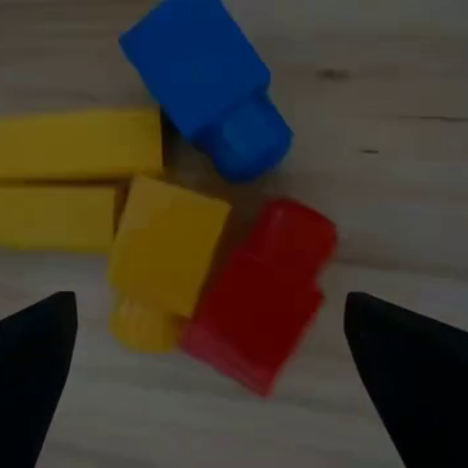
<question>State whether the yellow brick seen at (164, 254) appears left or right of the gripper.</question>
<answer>left</answer>
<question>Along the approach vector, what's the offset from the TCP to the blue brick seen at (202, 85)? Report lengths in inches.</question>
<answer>1.5</answer>
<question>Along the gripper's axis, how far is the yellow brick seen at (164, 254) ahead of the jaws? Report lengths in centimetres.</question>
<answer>2.7</answer>
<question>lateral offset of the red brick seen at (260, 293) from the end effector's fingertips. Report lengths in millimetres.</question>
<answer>16 right</answer>
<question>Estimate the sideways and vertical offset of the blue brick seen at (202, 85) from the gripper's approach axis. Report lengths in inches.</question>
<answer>0.1 left and 2.1 up</answer>
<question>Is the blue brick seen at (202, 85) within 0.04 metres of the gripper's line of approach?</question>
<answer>no</answer>
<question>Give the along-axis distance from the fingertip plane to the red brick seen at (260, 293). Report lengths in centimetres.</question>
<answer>1.8</answer>
